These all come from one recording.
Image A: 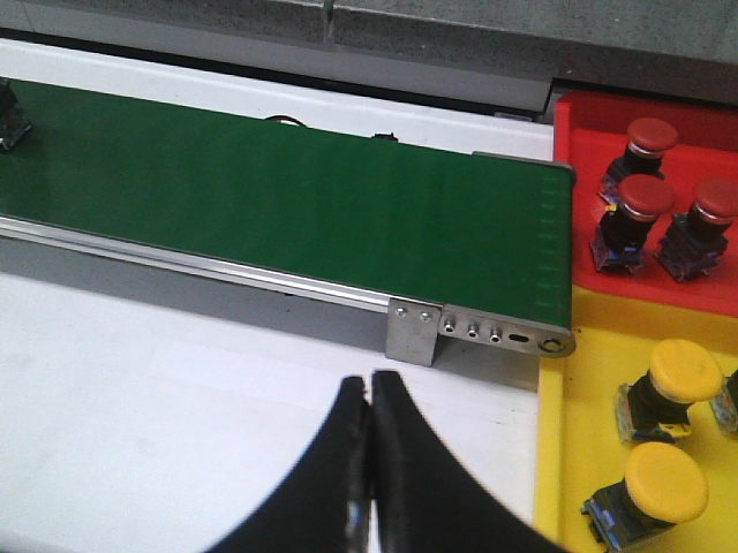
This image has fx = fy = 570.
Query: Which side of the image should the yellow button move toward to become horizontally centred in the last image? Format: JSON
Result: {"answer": "left"}
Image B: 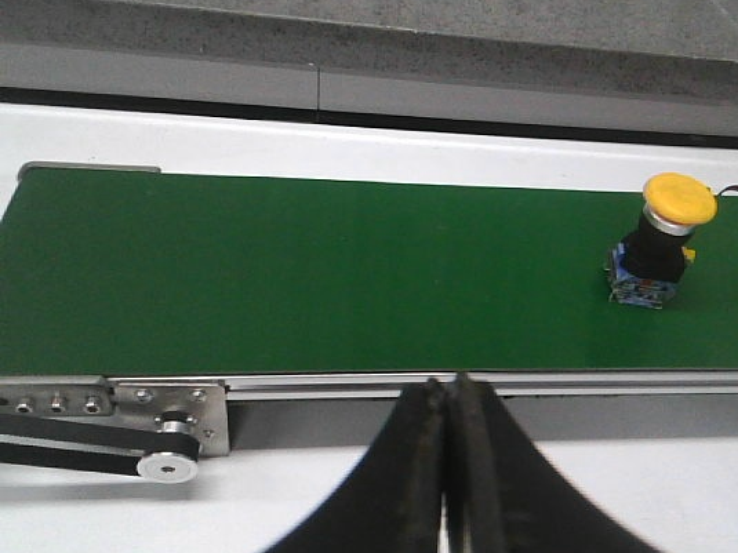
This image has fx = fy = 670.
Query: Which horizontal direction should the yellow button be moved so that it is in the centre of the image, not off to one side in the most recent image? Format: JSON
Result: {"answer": "left"}
